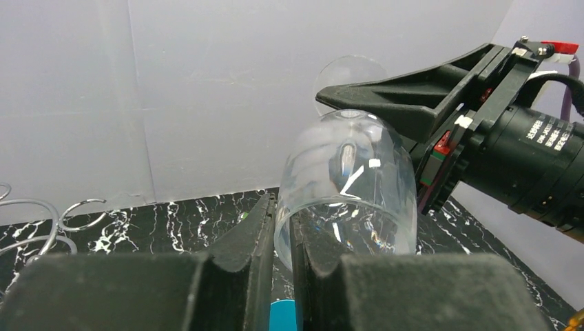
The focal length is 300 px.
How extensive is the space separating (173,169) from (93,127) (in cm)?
16.9

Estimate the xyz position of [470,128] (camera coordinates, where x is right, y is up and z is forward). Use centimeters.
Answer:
(9.2, 2.0, 14.8)

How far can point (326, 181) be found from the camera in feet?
0.418

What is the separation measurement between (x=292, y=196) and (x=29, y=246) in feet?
2.142

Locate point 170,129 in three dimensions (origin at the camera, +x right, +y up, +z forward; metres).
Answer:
(-0.229, 0.077, 0.586)

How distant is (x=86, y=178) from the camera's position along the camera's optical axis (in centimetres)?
58.5

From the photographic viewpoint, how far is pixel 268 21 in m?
0.532

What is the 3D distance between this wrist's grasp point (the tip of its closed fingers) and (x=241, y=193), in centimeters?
59.2

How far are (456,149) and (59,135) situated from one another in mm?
617

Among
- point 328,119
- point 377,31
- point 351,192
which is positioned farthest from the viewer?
point 377,31

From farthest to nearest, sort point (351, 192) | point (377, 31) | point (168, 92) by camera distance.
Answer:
point (377, 31) > point (168, 92) > point (351, 192)

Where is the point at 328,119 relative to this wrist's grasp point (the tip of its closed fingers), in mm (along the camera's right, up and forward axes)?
(26, 45, 18)

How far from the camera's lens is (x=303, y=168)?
138mm

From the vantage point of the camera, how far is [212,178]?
688 millimetres

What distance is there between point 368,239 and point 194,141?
21.74 inches

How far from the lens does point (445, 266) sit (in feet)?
0.109

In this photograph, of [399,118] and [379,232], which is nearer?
[379,232]

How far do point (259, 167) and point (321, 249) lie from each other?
0.639 metres

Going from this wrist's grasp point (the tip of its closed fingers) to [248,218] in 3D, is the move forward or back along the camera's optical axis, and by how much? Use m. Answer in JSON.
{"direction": "back", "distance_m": 0.038}

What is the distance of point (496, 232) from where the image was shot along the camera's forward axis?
0.726 meters

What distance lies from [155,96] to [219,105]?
118 mm

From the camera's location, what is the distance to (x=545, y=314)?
0.563 m

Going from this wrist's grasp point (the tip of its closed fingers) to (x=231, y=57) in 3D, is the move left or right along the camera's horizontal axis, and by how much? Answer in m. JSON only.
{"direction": "left", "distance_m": 0.098}

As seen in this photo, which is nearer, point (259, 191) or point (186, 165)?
point (186, 165)

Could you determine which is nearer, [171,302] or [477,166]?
[171,302]

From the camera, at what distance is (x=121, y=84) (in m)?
0.510

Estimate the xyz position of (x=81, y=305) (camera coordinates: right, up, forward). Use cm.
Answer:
(-2.1, -1.4, 3.0)
